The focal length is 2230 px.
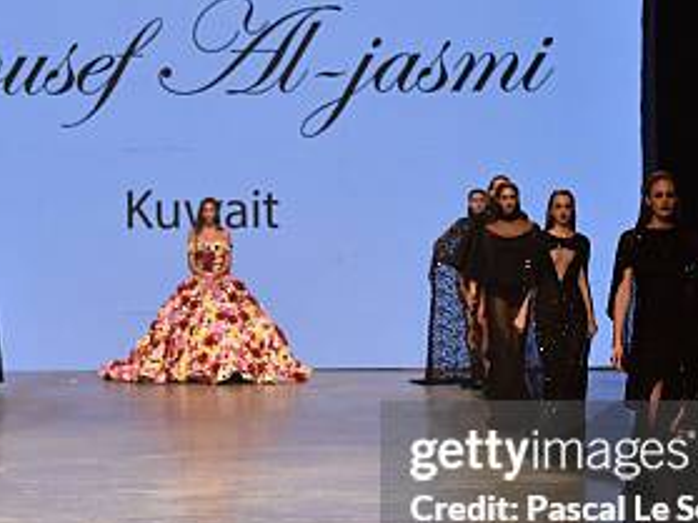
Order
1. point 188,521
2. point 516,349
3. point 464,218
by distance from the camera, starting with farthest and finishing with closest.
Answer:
1. point 464,218
2. point 516,349
3. point 188,521

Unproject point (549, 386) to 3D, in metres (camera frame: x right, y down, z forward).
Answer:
(1.05, 0.66, 11.81)

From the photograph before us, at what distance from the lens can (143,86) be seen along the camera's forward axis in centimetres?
1957

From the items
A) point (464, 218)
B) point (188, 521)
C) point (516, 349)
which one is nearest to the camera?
point (188, 521)

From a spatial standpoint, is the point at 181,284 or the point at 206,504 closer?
the point at 206,504

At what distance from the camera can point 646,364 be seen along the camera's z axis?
289 inches

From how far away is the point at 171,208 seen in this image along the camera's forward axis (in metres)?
19.5

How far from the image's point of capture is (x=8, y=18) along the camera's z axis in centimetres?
1958

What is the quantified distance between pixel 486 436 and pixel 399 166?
262 inches

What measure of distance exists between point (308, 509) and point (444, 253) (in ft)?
29.3

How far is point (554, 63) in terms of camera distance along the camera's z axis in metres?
19.6

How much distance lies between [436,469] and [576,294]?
3.80ft

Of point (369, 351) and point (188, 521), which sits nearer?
point (188, 521)

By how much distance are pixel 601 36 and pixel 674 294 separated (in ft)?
40.7

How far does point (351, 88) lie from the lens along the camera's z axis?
772 inches

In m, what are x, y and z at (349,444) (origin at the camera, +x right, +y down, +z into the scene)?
(0.00, 1.03, 12.61)

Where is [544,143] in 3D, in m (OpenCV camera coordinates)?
(1.69, -1.02, 19.55)

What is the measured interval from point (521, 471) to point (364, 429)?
7.88ft

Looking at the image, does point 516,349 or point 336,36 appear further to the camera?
point 336,36

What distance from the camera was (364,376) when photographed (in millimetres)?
19027

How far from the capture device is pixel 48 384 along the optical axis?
18293 millimetres

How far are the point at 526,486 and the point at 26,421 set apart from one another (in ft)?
15.1

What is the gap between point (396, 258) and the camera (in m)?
19.6
